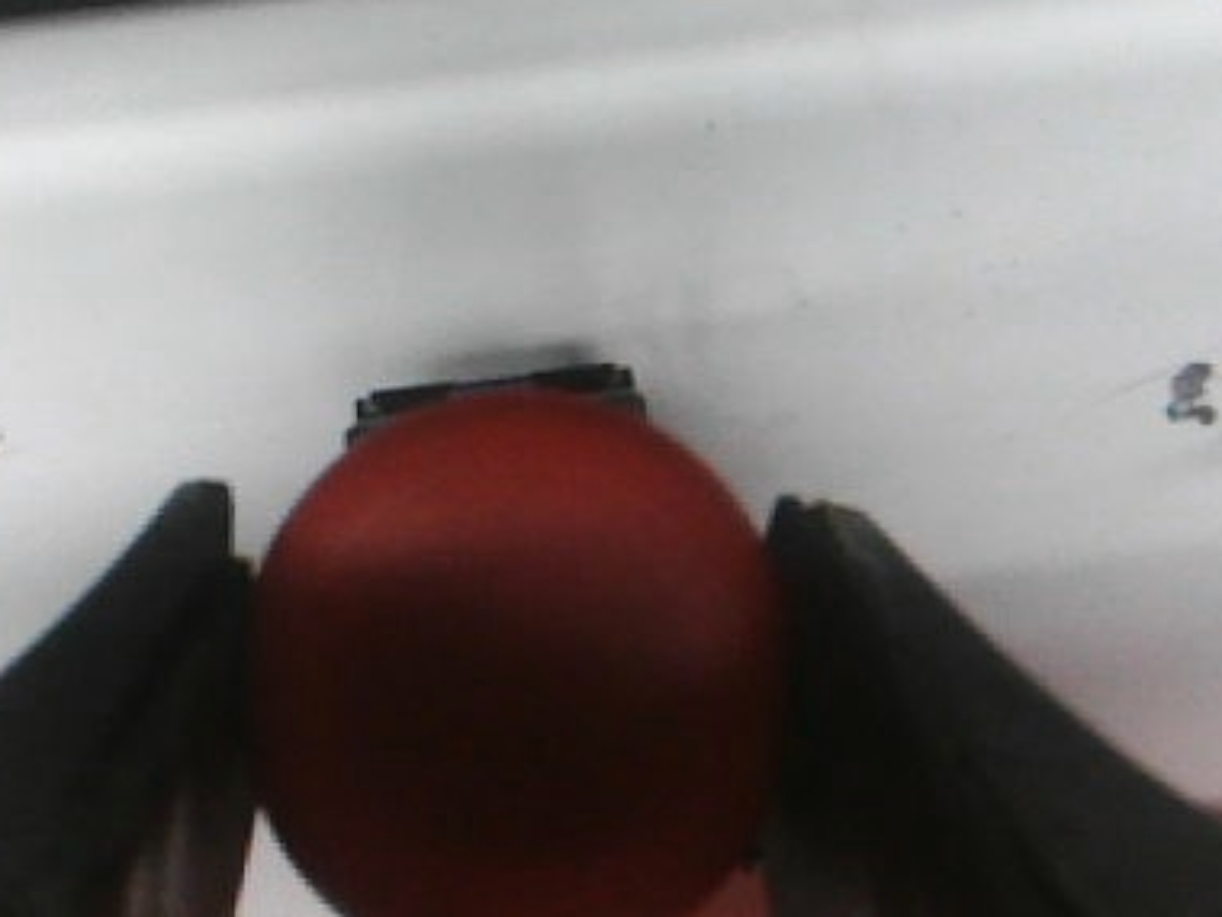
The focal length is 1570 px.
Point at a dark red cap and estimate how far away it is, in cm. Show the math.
Pixel: (506, 680)
Endpoints: (252, 670), (776, 670)
Span in the image = 776 - 252 = 524 px
Real span ~ 3.5 cm
Distance = focal length * real span / span in the image = 1570 * 3.5 / 524 = 10.5 cm
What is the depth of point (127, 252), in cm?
19.6
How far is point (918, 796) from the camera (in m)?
0.09
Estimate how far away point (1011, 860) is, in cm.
7.6
